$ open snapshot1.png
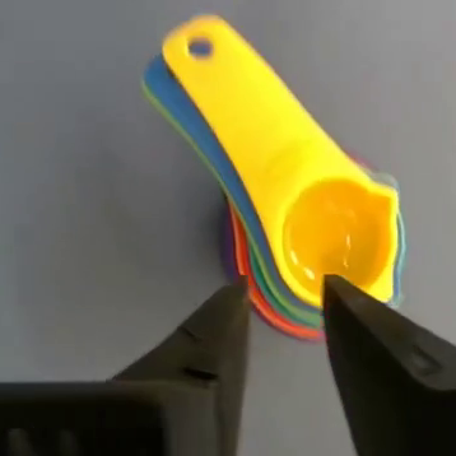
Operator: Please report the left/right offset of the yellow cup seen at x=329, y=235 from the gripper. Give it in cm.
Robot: 1.9 right
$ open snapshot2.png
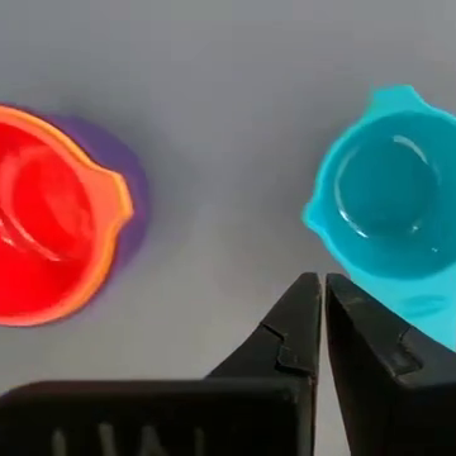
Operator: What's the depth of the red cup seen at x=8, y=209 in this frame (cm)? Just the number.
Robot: 17.9
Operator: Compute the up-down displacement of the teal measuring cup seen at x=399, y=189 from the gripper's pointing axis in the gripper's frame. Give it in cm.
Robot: 0.2 up
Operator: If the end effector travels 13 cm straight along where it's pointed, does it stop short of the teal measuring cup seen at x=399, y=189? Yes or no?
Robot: No
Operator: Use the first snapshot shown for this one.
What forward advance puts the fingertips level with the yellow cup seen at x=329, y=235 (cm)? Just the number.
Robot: 6.5
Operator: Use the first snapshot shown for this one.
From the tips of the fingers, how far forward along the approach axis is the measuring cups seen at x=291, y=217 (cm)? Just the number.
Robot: 6.0
